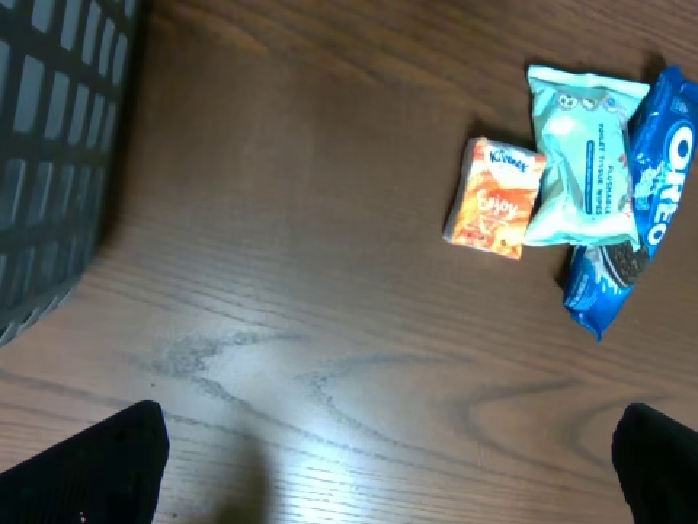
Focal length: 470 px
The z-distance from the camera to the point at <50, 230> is 21.9 centimetres.
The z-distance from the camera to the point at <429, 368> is 34.9 centimetres.
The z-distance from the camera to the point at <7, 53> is 15.8 centimetres.
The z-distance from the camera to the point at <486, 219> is 30.6 centimetres.
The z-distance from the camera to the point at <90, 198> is 26.6 centimetres.
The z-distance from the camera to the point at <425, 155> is 32.9 centimetres.
